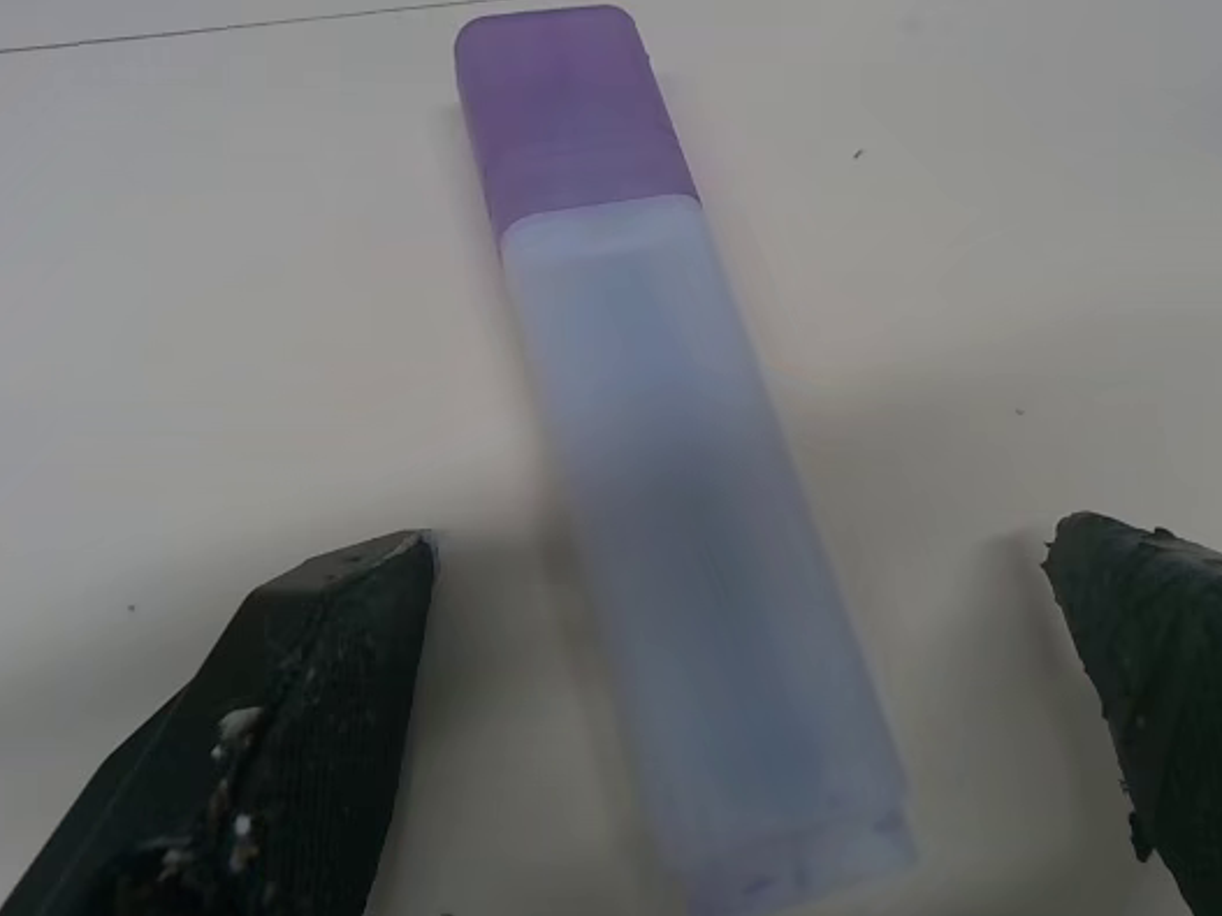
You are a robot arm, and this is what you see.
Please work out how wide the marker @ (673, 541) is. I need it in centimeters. ~3 cm.
